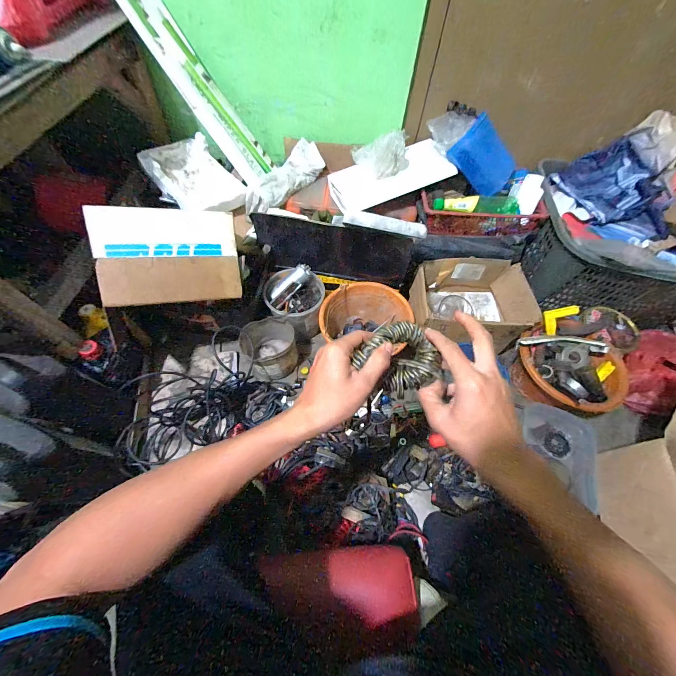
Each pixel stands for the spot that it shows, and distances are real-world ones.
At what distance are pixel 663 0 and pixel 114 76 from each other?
123.2 cm

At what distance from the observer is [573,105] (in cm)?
82.5

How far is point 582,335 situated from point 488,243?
354 mm

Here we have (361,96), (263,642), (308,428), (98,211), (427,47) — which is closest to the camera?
(308,428)

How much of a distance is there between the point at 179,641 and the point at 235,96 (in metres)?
1.166

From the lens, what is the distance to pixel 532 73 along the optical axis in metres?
0.782

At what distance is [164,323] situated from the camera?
33.24 inches

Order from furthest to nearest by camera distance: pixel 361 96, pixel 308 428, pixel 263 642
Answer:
pixel 361 96
pixel 263 642
pixel 308 428

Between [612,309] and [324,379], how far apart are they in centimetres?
97.2

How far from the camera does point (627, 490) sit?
631 mm

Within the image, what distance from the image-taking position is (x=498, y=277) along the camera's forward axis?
2.933ft

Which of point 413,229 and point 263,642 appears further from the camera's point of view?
point 413,229

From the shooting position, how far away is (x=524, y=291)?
82.8cm

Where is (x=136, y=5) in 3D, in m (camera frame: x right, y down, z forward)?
(-0.428, -0.706, 0.627)

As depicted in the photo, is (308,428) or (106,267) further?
(106,267)

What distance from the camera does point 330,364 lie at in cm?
30.3

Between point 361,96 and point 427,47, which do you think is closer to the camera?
point 427,47

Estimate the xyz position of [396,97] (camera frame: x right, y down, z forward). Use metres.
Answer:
(0.160, -0.656, 0.805)

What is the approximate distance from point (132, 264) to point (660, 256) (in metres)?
1.302

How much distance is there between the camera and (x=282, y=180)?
85.1 centimetres

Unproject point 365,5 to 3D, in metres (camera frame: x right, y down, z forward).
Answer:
(0.062, -0.757, 0.672)

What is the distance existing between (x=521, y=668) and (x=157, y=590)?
1.466ft

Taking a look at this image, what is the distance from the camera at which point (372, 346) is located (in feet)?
1.076
